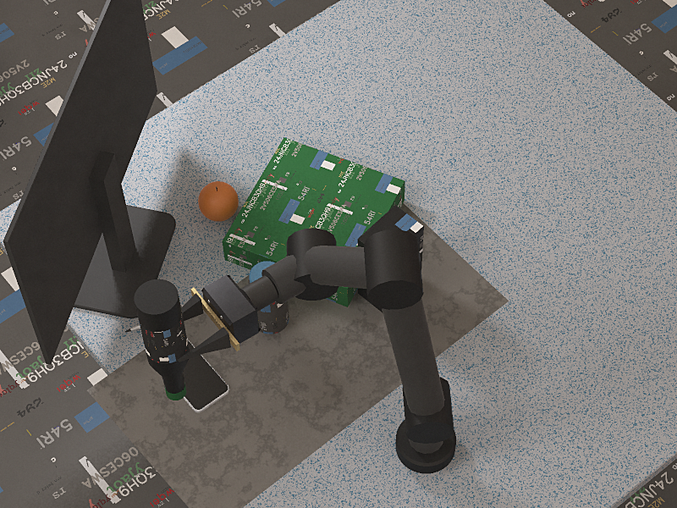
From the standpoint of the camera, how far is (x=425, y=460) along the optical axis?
8.077ft

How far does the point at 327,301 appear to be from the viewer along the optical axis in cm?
266.5

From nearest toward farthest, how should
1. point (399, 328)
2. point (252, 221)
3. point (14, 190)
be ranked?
1. point (399, 328)
2. point (252, 221)
3. point (14, 190)

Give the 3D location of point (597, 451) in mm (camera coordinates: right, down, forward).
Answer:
(414, 317, 2504)

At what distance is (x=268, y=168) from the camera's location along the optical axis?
274.4 cm

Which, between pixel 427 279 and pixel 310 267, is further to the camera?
pixel 427 279

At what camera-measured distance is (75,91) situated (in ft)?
7.651

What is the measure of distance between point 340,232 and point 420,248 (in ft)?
0.514

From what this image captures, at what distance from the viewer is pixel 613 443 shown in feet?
8.240

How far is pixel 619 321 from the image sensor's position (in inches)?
103.75

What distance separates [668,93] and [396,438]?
1629 mm

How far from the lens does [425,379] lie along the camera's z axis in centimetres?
226.6

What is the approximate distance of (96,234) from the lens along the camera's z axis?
2569 millimetres

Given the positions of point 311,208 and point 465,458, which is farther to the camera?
point 311,208

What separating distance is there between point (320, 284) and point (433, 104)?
0.744 m

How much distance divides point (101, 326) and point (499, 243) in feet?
2.303

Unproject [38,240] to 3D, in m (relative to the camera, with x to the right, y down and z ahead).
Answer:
(-0.441, -0.021, 2.296)
